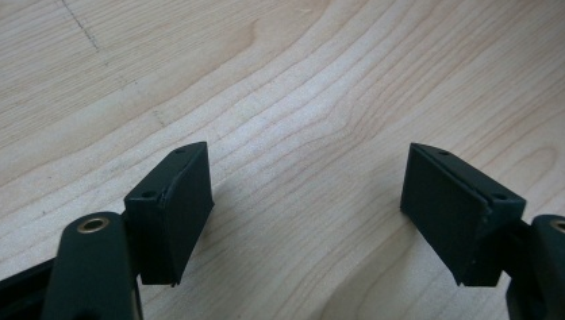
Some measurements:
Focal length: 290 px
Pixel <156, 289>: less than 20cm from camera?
yes
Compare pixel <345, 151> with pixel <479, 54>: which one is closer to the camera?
pixel <345, 151>
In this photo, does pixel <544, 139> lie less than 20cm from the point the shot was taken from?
yes
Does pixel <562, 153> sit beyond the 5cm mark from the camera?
yes
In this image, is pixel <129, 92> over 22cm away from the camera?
no
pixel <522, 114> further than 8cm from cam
yes
